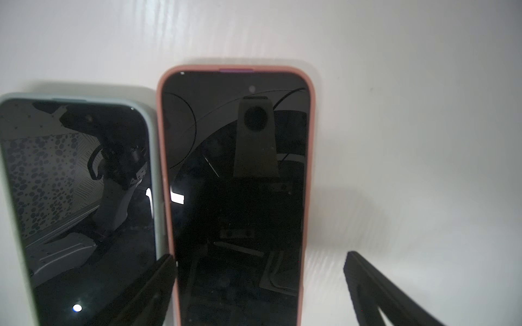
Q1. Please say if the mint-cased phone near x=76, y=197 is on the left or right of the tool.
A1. Left

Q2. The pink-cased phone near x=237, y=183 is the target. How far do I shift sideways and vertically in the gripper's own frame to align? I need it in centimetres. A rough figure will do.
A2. 1 cm to the left / 3 cm up

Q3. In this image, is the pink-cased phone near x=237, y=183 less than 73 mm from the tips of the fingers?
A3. Yes

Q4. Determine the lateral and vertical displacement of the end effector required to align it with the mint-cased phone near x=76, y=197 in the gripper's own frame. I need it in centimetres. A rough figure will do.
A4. 9 cm to the left / 3 cm up

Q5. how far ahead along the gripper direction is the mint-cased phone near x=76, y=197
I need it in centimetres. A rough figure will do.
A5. Approx. 1 cm

